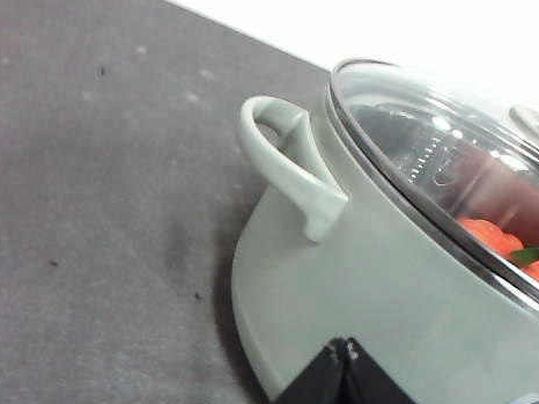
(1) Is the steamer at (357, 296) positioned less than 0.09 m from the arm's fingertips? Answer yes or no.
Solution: Yes.
